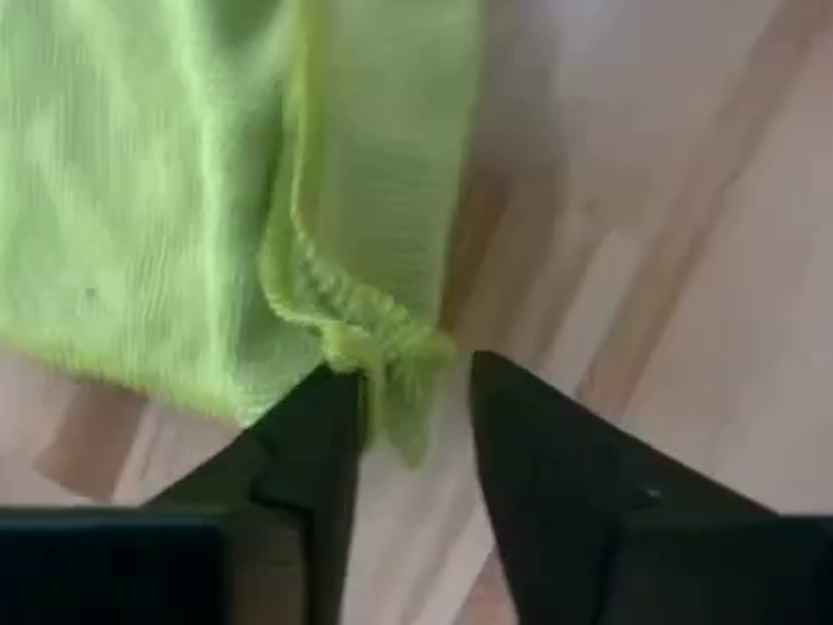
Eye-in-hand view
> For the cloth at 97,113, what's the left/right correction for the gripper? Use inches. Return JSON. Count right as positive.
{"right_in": -2.8}
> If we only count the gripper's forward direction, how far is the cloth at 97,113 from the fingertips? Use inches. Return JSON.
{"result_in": 2.0}
